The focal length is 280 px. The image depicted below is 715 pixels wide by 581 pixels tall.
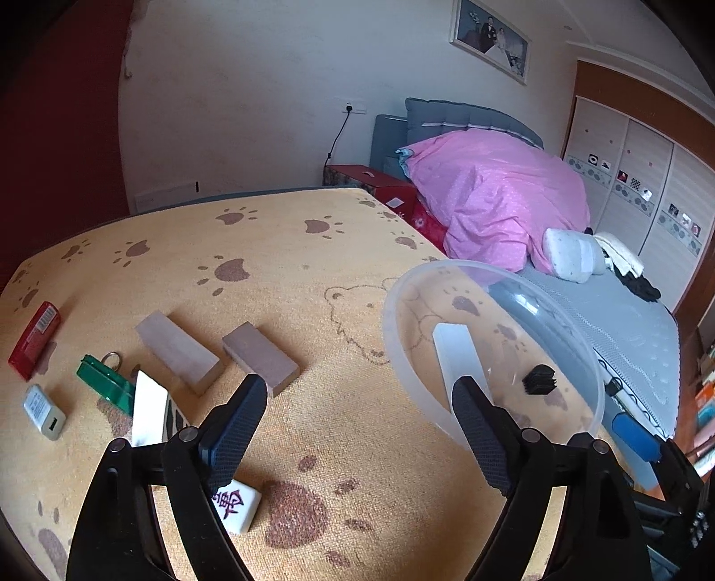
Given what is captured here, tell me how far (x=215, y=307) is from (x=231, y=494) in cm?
16.8

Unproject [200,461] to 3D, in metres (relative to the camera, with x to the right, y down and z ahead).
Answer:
(-0.046, 0.047, 0.061)

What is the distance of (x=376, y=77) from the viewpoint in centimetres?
130.2

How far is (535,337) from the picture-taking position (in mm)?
262

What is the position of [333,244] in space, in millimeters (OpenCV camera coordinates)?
(-30, -73, 339)

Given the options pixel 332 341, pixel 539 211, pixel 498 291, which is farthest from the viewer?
pixel 539 211

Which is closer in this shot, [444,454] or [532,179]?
[444,454]

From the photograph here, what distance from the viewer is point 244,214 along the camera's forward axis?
375mm

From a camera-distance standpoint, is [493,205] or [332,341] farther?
[493,205]

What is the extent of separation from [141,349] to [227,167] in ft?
4.927

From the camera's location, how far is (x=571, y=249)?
3.275ft

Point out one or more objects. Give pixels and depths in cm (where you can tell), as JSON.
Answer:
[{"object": "mahjong tile", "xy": [235, 507], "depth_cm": 10.2}, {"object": "clear plastic bowl", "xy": [393, 340]}, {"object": "black ribbed cap", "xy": [539, 380], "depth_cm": 19.4}, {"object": "white charger", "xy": [45, 414]}, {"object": "green clip", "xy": [105, 380]}, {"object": "red box", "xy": [36, 340]}]

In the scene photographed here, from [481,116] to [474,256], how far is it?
131.0 centimetres

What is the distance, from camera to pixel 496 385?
0.208m

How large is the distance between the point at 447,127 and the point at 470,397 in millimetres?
1907

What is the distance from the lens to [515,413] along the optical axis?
18.6 centimetres

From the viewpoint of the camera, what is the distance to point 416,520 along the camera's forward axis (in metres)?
0.123

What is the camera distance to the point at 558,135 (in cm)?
227.3
